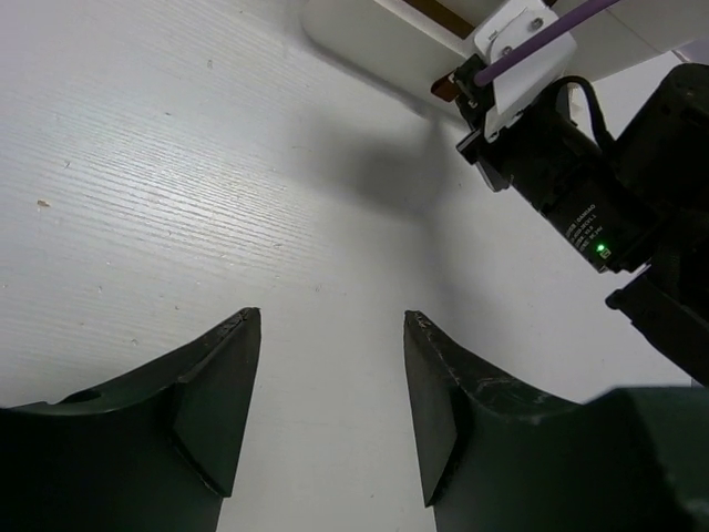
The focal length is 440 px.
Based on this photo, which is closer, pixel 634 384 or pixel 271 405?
pixel 271 405

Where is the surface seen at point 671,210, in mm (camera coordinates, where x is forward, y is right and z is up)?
(234, 178, 33)

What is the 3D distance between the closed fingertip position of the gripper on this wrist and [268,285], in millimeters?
201

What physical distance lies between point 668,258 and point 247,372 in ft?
0.779

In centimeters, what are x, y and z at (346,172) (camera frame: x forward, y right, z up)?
(37.9, 0.0, 8.5)

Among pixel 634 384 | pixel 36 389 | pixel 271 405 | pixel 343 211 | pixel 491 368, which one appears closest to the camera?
pixel 491 368

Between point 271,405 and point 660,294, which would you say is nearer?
point 660,294

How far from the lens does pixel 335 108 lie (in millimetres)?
374

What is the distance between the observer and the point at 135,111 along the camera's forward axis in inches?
11.78

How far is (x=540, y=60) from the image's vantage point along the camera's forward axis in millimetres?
239

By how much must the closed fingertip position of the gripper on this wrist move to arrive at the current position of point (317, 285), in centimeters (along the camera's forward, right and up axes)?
(21.4, -1.9, 0.4)

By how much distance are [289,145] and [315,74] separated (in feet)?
0.222

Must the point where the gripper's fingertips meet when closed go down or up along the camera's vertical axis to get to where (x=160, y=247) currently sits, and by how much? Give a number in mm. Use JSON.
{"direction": "up", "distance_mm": 33}

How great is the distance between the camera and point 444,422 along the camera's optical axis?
0.083m

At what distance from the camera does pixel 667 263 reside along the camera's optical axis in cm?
23.9

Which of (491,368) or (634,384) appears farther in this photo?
(634,384)

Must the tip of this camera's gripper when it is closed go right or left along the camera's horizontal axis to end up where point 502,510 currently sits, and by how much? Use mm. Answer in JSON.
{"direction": "right", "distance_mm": 28}

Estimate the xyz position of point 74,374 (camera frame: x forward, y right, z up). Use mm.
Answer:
(279, -176, -67)

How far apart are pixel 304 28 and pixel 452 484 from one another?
37.3cm

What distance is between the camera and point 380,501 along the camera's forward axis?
1.273 feet

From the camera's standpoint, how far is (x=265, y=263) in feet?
1.123

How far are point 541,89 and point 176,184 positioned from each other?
25.1cm

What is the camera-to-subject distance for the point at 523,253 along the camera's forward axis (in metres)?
0.484

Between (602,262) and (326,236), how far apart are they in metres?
0.204

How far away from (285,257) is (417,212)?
14.1 cm

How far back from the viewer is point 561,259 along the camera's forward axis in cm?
51.6

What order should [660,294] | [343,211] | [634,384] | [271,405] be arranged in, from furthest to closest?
1. [634,384]
2. [343,211]
3. [271,405]
4. [660,294]
